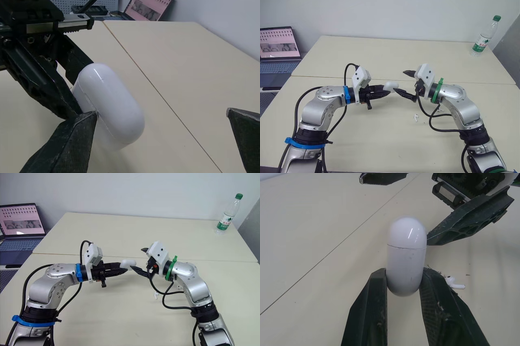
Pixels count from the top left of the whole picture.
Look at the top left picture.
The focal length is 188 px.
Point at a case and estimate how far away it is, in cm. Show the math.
Pixel: (109, 103)
Edge pixels: (83, 69), (132, 143)
Size in pixels = sqrt((132 - 83)^2 + (143 - 69)^2) = 89 px
Real size: about 5.1 cm
Distance = focal length * real size / size in pixels = 188 * 5.1 / 89 = 10.8 cm
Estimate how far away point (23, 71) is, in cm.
10.9
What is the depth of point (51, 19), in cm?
12.9
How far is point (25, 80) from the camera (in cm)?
11.4
